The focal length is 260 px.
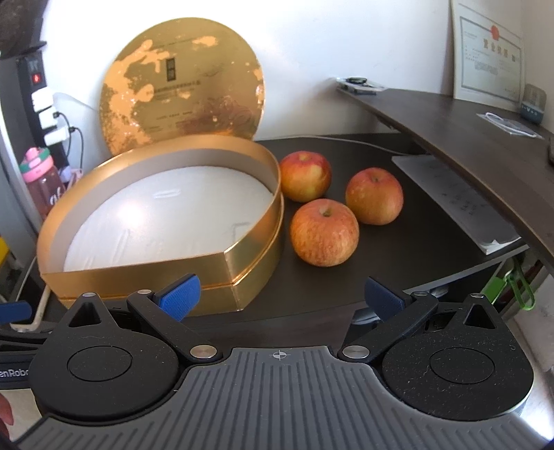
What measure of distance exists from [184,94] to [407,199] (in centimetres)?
45.3

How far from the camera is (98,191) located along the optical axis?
0.385 meters

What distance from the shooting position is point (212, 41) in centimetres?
39.6

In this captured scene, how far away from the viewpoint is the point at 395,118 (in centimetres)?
34.2

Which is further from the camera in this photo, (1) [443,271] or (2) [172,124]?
(2) [172,124]

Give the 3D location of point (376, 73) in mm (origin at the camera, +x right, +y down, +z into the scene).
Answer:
(232, -366, 537)

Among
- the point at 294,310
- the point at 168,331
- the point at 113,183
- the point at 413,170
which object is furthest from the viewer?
the point at 413,170

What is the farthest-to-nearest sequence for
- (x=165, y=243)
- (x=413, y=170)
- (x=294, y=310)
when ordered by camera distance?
(x=413, y=170)
(x=165, y=243)
(x=294, y=310)

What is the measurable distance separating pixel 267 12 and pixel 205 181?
0.395m

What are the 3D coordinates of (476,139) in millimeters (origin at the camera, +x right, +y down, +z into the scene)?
(293, -122, 294)

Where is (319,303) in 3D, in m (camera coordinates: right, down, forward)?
(0.039, 0.088, 0.262)

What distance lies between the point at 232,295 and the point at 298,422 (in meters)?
0.216

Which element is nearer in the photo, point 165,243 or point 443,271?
point 443,271

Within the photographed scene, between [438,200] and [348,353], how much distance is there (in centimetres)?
43.0

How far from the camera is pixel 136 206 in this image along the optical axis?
1.269 ft

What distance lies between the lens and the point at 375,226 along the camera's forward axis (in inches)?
13.89

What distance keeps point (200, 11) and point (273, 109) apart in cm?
29.9

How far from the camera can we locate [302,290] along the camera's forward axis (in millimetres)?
276

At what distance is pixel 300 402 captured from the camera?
3.9cm

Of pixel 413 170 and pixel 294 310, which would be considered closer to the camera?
pixel 294 310

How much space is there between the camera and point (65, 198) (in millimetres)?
311

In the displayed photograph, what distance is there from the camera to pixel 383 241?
329 millimetres

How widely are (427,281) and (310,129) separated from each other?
1.535 ft
